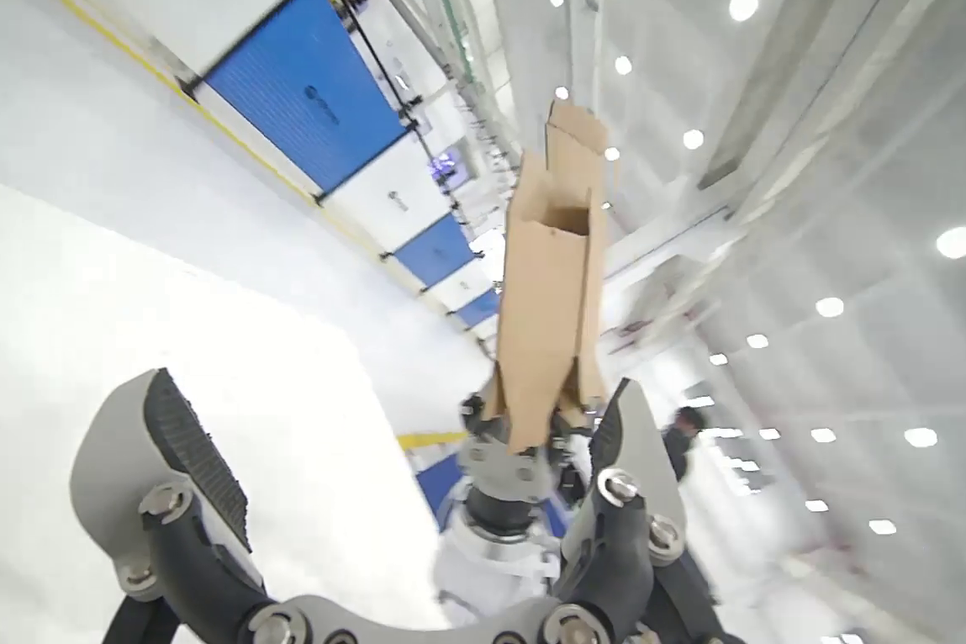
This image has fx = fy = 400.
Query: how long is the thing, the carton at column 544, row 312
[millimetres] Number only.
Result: 228
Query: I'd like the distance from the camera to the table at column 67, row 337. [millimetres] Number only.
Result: 301
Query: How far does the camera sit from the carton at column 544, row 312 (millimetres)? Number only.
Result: 239
